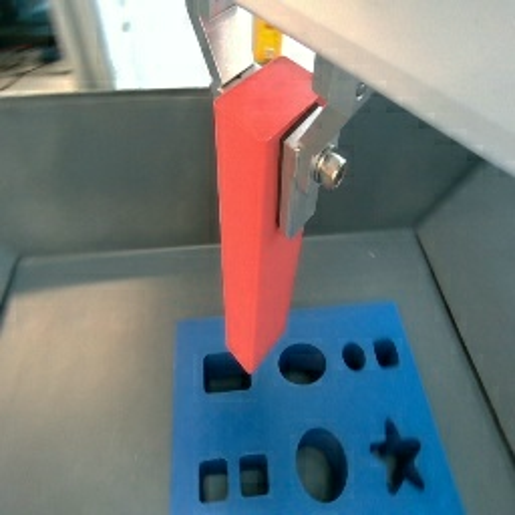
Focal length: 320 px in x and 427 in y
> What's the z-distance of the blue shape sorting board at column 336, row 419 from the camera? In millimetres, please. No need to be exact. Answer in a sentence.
It's about 271 millimetres away.
